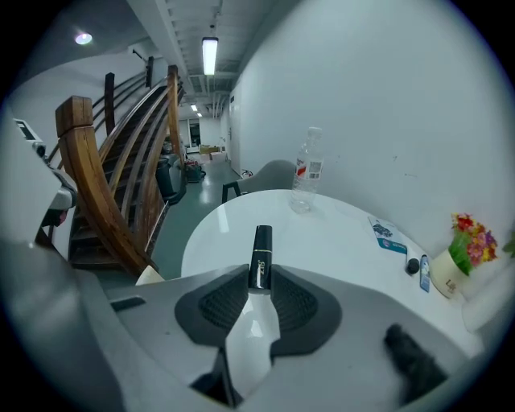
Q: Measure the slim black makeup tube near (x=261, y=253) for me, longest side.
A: ~0.07m
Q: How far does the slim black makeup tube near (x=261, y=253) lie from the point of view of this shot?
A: ~0.12m
